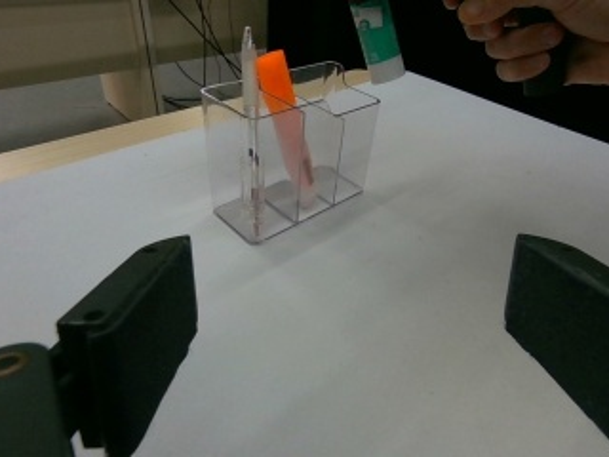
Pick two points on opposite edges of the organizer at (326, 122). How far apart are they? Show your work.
True size ~ 13.1 cm
Opposite edges: (210, 169), (371, 135)
Size in the image = sqrt((371 - 210)**2 + (169 - 135)**2) = 165 px
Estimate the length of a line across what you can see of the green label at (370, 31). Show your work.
True size ~ 2.4 cm
Opposite edges: (358, 35), (393, 25)
Size in the image = sqrt((393 - 358)**2 + (35 - 25)**2) = 36 px
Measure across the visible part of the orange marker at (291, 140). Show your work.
True size ~ 11.6 cm
Opposite edges: (268, 54), (309, 206)
Size in the image = sqrt((309 - 268)**2 + (206 - 54)**2) = 157 px
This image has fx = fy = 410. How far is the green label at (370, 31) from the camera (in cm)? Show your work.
Distance from the camera = focal length * true size / size in the image = 410 * 2.4 / 36 = 27.3 cm
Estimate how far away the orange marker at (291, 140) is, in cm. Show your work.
Distance from the camera = focal length * true size / size in the image = 410 * 11.6 / 157 = 30.3 cm
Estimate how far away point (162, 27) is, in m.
1.631
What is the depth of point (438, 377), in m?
0.234
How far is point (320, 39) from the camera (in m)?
1.417
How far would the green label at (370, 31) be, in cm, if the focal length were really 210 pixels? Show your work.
Distance from the camera = focal length * true size / size in the image = 210 * 2.4 / 36 = 14.0 cm
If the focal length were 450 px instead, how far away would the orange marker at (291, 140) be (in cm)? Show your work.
Distance from the camera = focal length * true size / size in the image = 450 * 11.6 / 157 = 33.2 cm
